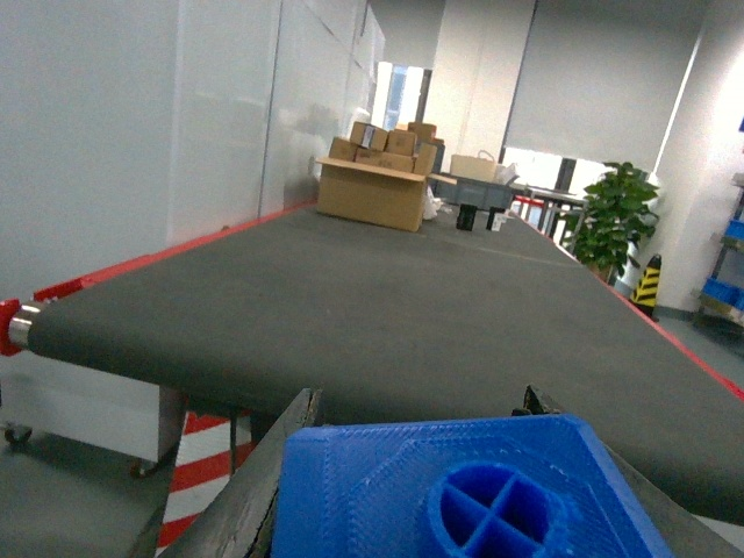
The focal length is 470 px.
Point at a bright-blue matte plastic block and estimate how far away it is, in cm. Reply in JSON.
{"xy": [526, 485], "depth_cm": 6.3}
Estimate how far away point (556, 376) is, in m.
0.85
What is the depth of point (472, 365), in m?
0.83
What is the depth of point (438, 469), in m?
0.07
